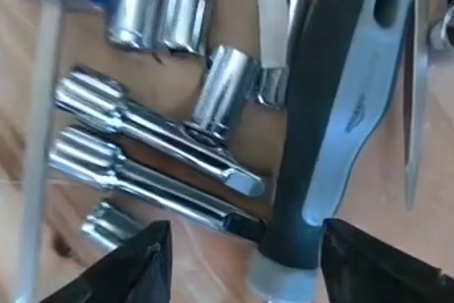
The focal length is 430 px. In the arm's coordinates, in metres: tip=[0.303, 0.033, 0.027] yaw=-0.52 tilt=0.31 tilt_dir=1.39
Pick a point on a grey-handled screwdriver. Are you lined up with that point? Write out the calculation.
Grey-handled screwdriver: at (319, 140)
Where the gripper would land: (253, 215)
Error right in the image: about 0.018 m
Error up in the image: about 0.024 m
Image right, in the arm's axes = (cos(yaw), sin(yaw)) = (cos(-0.52), sin(-0.52)) = (0.868, -0.497)
Image up, in the arm's axes = (-sin(yaw), cos(yaw)) = (0.497, 0.868)
Move = error right * image right + error up * image up = 0.018 * (0.868, -0.497) + 0.024 * (0.497, 0.868) = (0.028, 0.012) m
Goal = tip + move = (0.303, 0.033) + (0.028, 0.012) = (0.331, 0.045) m
Length of the move = sqrt(0.028^2 + 0.012^2) = 0.030 m
Lined up (within 0.02 m)? 0.030 >= 0.02, so no
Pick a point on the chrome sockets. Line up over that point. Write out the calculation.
Chrome sockets: at (136, 3)
Where the gripper would land: (253, 215)
Error right in the image: about -0.035 m
Error up in the image: about 0.065 m
Image right, in the arm's axes = (cos(yaw), sin(yaw)) = (cos(-0.52), sin(-0.52)) = (0.868, -0.497)
Image up, in the arm's axes = (-sin(yaw), cos(yaw)) = (0.497, 0.868)
Move = error right * image right + error up * image up = -0.035 * (0.868, -0.497) + 0.065 * (0.497, 0.868) = (0.002, 0.074) m
Goal = tip + move = (0.303, 0.033) + (0.002, 0.074) = (0.305, 0.107) m
Length of the move = sqrt(0.002^2 + 0.074^2) = 0.074 m
Already lined up (within 0.02 m)? 0.074 >= 0.02, so no
